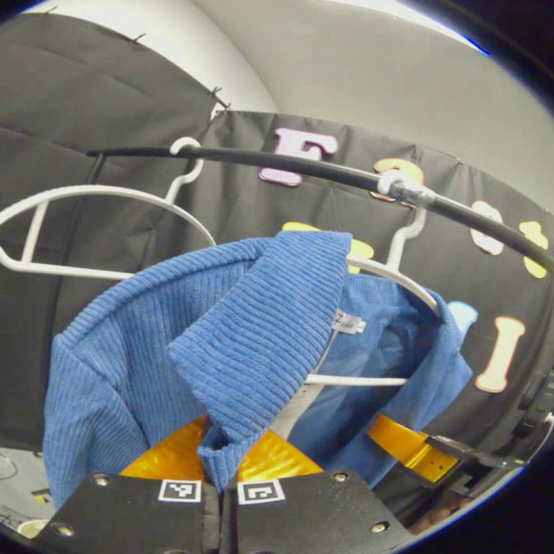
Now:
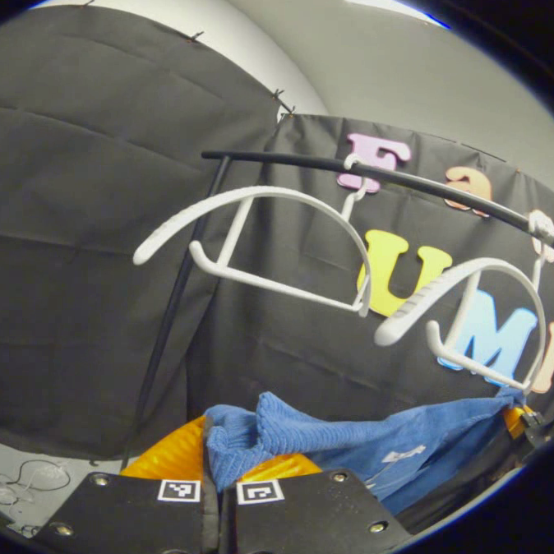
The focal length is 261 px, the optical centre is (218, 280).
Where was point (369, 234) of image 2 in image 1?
[285, 227]
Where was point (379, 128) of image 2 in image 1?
[309, 123]
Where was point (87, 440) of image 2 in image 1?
[25, 431]
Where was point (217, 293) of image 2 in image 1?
hidden
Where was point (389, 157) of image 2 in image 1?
[314, 150]
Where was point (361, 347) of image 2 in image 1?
hidden
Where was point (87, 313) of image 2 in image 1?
[13, 304]
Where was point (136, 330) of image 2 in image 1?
[58, 320]
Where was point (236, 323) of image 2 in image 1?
hidden
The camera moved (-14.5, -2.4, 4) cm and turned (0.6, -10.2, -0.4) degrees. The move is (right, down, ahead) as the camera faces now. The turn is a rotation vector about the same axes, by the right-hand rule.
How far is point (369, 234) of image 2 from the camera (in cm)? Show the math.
In image 1: (285, 227)
Lens distortion: too large to triangulate
Depth ≈ 87.3 cm
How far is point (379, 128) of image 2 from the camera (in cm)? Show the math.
In image 1: (309, 123)
Lens distortion: too large to triangulate
Depth ≈ 85.4 cm
